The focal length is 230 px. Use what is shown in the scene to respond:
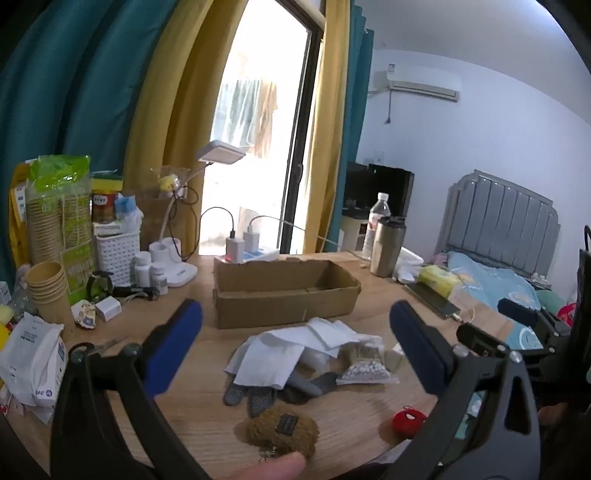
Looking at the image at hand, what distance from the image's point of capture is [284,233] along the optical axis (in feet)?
5.096

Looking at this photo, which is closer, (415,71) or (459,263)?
(459,263)

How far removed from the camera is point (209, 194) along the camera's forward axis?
1.891 metres

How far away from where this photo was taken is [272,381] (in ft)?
0.717

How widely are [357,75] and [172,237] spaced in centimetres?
190.2

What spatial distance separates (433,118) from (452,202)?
893 millimetres

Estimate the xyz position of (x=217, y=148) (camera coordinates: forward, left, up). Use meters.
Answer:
(0.324, 0.120, 0.143)

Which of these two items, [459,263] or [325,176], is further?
[459,263]

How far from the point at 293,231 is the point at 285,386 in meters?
1.375

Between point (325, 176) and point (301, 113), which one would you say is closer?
point (325, 176)

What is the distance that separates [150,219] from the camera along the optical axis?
44.7 cm

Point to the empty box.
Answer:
(284, 292)

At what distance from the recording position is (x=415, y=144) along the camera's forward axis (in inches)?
76.39

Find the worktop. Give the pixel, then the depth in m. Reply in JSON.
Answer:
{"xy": [191, 398], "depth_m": 0.199}

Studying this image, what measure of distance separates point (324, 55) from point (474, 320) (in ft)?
4.633

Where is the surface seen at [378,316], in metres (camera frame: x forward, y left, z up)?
(0.426, -0.175, -0.161)

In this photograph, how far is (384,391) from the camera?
0.244 meters

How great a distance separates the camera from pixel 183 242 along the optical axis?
54.7 cm

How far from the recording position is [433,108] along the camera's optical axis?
174.0 centimetres
